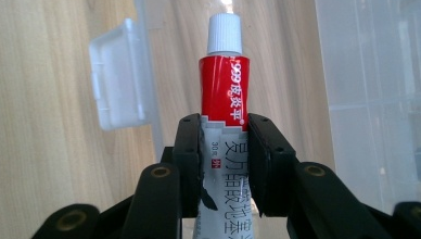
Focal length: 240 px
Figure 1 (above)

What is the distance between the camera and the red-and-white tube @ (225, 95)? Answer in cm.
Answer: 8.8
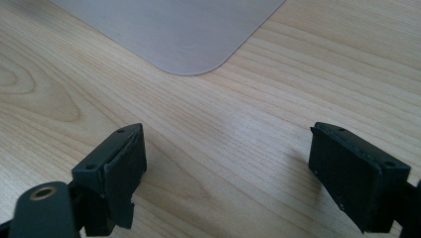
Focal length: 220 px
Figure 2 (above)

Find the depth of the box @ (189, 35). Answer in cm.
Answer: 14.7
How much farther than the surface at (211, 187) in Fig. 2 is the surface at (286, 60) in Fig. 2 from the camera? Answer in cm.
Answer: 3.7
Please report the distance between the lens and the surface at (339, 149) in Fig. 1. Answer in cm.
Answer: 29.3
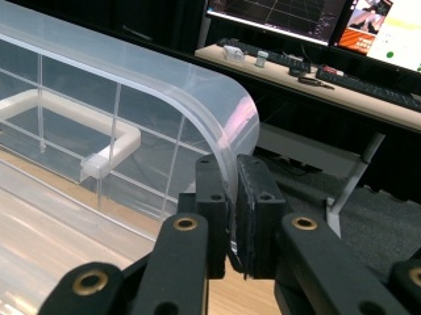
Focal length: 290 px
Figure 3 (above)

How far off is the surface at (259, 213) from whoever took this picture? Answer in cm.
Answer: 7.8
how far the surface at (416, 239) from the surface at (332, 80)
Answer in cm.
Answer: 116.8
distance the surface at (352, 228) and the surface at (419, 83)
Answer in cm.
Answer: 83.1
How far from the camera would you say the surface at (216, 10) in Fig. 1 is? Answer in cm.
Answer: 25.4
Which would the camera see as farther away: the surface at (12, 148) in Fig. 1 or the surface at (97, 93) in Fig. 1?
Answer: surface at (12, 148) in Fig. 1
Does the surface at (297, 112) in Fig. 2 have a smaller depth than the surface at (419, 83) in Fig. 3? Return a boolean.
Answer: true
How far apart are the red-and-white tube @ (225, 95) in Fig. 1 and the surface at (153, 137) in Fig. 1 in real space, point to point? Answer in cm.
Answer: 16.7
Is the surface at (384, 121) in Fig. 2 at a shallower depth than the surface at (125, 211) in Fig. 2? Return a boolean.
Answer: false
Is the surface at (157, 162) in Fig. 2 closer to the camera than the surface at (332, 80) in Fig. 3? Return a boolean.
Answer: true
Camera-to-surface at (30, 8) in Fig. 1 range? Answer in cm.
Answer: 21.2
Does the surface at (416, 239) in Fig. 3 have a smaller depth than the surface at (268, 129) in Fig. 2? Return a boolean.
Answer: false
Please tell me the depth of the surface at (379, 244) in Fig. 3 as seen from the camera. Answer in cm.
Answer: 156.9
